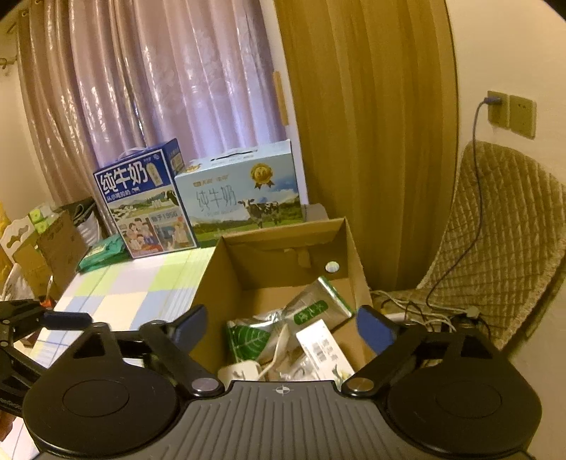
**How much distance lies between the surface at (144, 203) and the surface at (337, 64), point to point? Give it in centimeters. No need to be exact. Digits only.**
59

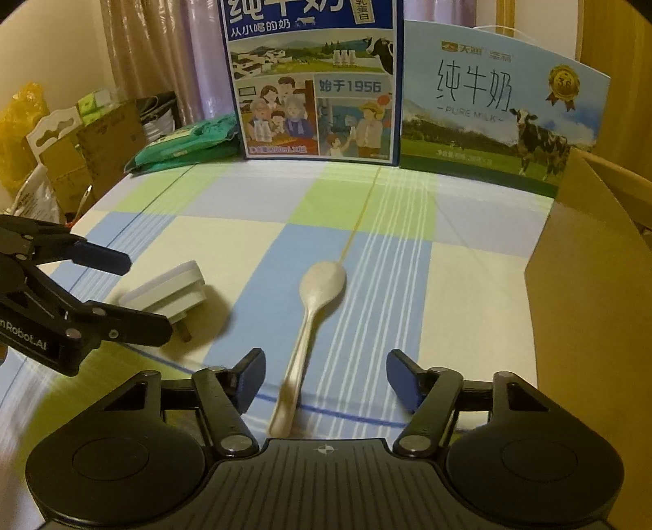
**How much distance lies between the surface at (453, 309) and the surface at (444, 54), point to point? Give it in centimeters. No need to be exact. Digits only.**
28

